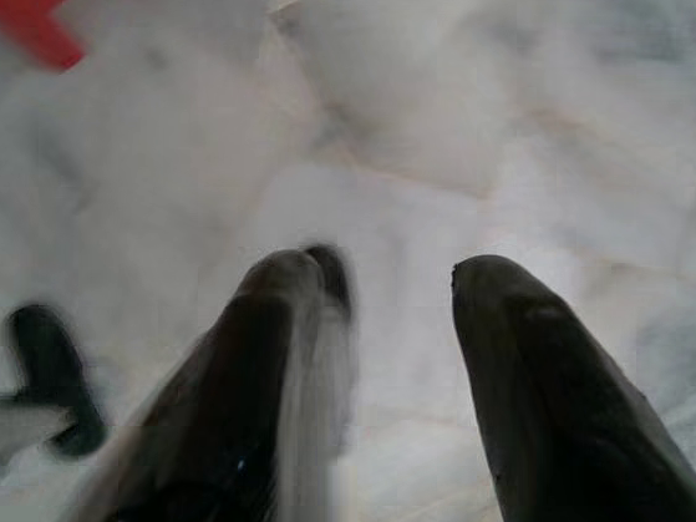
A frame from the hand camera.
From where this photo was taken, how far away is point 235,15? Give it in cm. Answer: Approx. 59.8 centimeters.
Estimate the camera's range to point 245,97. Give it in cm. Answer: Approx. 60.9 centimeters.
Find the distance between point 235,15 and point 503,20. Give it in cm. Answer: Approx. 33.0 centimeters.
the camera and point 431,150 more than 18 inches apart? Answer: Yep.
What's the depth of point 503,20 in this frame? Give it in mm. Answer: Approx. 615 millimeters.
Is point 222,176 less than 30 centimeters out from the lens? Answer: Nope.
